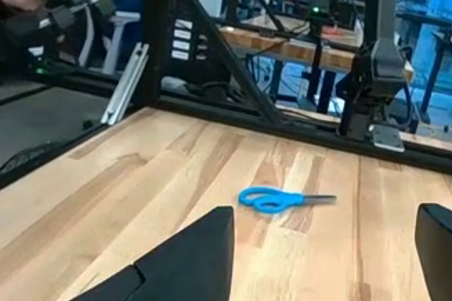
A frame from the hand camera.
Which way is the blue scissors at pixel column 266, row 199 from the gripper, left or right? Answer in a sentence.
Measured against the claw, the blue scissors at pixel column 266, row 199 lies left.
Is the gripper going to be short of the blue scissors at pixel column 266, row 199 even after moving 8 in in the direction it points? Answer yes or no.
Yes
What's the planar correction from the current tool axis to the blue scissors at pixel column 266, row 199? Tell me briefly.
The gripper should go 1.8 in left and 7.3 in down.
